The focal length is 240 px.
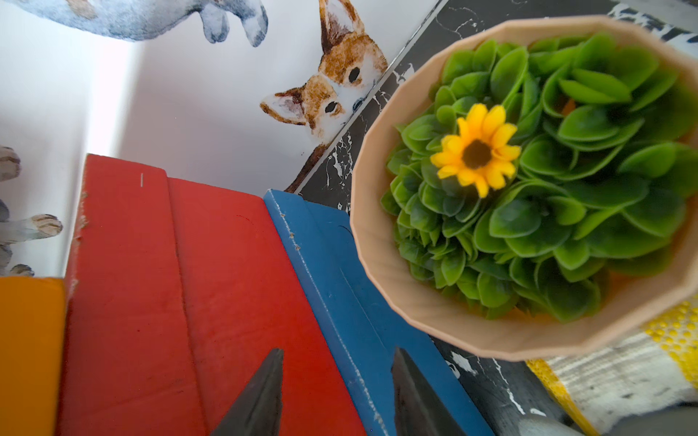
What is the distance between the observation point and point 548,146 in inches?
3.89

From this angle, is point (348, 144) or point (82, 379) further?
point (348, 144)

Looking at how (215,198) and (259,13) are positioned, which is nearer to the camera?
(215,198)

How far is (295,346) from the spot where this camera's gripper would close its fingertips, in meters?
0.065

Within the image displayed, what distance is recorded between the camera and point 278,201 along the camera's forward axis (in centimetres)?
22.1

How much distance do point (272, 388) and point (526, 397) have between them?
0.210m

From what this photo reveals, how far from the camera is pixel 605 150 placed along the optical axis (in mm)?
89

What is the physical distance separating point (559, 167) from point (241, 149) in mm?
332

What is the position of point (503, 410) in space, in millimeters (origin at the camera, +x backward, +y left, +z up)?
(-190, -129, -138)

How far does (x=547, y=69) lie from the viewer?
3.88 inches

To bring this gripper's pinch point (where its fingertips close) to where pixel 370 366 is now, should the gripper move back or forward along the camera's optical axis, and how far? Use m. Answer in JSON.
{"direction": "forward", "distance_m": 0.059}

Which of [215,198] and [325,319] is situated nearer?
[325,319]

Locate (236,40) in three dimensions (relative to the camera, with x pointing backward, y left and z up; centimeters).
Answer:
(-24.1, 10.0, 16.7)

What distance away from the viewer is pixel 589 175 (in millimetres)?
93

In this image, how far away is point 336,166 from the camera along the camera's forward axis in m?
0.339

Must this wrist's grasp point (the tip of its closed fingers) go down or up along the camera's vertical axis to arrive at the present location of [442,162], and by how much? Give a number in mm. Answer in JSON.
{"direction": "up", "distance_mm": 75}

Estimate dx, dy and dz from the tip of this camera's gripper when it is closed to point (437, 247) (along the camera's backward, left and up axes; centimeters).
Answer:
(-3.8, -5.3, 3.7)

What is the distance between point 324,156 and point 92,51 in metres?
0.247

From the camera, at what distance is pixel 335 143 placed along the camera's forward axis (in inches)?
13.67

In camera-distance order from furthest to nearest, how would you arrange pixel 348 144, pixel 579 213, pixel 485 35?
pixel 348 144 → pixel 485 35 → pixel 579 213

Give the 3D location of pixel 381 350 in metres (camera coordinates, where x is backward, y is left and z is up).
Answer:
(-0.172, -0.030, -0.085)

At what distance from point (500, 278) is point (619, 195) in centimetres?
4.9

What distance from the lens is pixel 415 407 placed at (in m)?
0.071

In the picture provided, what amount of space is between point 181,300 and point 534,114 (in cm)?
18.5

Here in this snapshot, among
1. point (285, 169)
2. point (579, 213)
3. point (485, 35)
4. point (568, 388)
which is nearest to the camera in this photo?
point (579, 213)

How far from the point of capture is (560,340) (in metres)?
0.091

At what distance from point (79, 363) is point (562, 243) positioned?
0.195 metres
